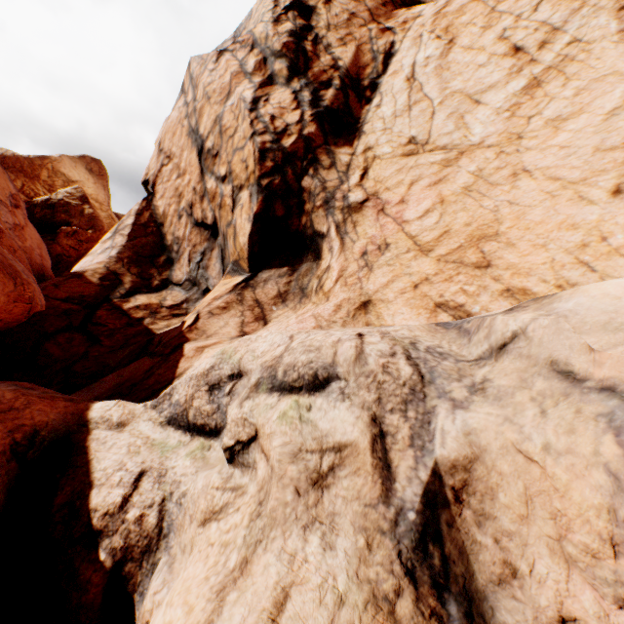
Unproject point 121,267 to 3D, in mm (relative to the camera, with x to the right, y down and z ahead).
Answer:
(-10348, -2408, 16938)

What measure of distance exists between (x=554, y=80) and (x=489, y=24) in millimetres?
4463

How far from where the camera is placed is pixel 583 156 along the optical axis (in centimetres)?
782

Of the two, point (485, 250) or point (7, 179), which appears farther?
point (7, 179)

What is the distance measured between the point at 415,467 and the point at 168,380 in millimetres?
7756

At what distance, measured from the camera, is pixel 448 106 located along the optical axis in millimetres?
11680

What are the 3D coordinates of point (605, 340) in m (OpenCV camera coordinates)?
(1.78, 0.17, 1.89)

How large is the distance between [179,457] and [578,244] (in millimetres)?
9156

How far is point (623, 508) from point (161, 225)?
21398 mm

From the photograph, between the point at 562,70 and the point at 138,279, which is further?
the point at 138,279

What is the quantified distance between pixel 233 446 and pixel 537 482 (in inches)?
133

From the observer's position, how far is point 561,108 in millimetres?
9195

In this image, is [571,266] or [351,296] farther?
[351,296]

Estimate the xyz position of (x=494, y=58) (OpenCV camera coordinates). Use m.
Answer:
(6.71, -9.29, 11.45)

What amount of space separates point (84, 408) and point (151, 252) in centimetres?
1377

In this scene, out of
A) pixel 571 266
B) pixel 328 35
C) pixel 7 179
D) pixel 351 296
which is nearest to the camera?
pixel 571 266

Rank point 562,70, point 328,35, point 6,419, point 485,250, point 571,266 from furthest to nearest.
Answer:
point 328,35
point 562,70
point 485,250
point 571,266
point 6,419

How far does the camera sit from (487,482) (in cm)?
219

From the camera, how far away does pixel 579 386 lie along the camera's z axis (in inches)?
73.3

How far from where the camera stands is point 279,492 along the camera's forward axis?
2.79 meters

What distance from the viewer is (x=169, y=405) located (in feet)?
20.1

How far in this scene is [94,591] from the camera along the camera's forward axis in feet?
13.3

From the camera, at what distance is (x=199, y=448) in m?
5.34
